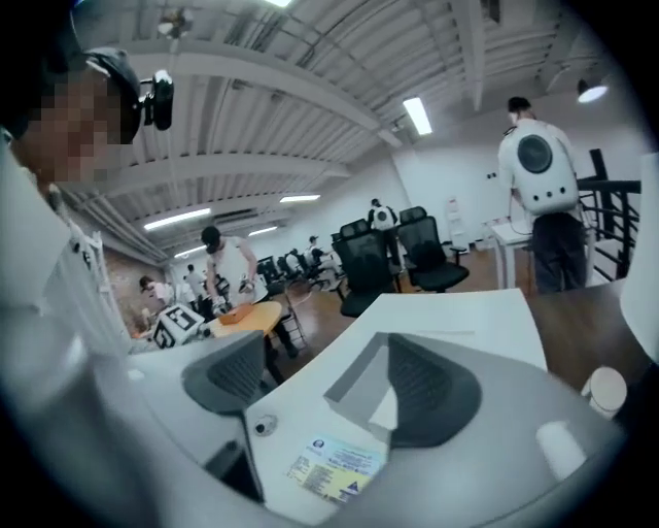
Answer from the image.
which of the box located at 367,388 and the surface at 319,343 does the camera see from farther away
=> The surface at 319,343
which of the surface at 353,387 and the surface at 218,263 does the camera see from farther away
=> The surface at 218,263
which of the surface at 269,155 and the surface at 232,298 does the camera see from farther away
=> The surface at 269,155
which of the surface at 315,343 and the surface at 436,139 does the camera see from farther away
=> The surface at 436,139
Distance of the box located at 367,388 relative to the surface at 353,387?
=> 0.03 m
